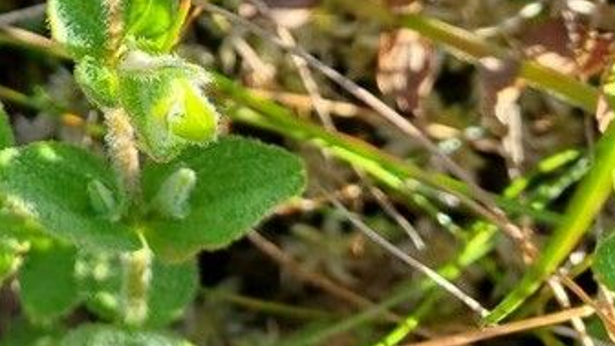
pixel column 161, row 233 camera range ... 0.222 m.
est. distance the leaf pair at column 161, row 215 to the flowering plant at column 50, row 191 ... 0.013 m.
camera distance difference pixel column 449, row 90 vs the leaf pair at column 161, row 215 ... 0.048 m.
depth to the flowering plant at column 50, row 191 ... 0.220 m.
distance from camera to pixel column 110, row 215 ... 0.222 m.
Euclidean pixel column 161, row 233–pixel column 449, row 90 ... 0.065 m.
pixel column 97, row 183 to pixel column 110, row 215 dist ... 0.004 m.
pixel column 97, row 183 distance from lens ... 0.223 m.
